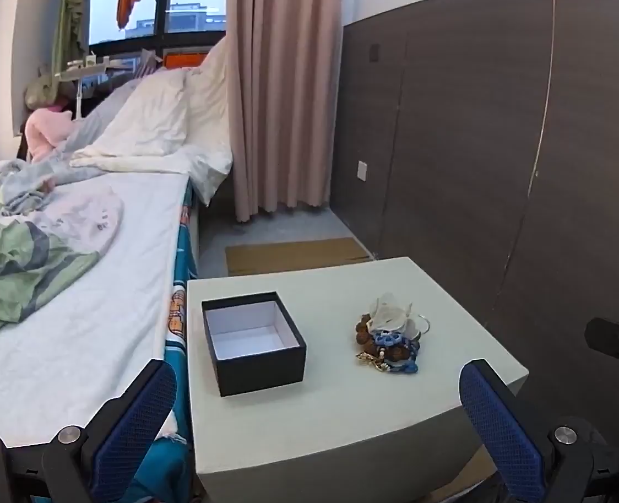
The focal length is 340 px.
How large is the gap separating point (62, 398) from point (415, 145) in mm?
1308

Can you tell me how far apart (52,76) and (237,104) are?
1.379m

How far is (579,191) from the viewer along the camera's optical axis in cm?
58.1

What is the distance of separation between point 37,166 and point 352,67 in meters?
1.615

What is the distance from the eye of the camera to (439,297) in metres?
0.564

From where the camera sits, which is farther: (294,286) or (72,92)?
(72,92)

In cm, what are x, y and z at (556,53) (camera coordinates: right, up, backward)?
(59.5, 49.1, -55.3)

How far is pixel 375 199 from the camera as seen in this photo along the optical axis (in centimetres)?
159.2

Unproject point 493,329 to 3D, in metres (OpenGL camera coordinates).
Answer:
(0.550, -0.229, -0.888)

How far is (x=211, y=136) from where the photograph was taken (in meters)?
1.693

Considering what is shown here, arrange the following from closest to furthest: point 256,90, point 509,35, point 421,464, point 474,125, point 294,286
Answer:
point 421,464, point 294,286, point 509,35, point 474,125, point 256,90

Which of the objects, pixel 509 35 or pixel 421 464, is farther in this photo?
pixel 509 35

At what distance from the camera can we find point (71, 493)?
44 mm

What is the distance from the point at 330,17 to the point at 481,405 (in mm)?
2014

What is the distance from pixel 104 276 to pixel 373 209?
1.302 metres

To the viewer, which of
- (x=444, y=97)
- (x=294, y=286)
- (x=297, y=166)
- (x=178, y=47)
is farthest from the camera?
(x=178, y=47)

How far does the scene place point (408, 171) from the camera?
1299mm

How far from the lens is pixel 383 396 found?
1.217ft

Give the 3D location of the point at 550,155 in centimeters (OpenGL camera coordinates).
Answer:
(58.5, 23.9, -64.9)

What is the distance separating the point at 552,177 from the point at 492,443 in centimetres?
82.5

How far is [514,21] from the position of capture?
0.647m

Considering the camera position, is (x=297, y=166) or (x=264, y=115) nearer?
(x=264, y=115)

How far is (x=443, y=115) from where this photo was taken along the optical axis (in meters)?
1.038
